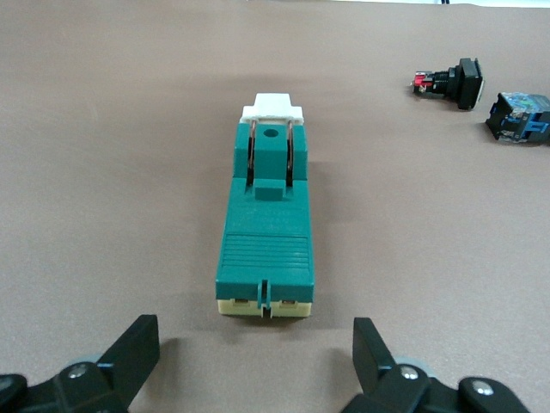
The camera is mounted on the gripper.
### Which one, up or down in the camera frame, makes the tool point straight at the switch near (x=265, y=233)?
up

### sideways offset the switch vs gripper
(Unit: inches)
0.2 right

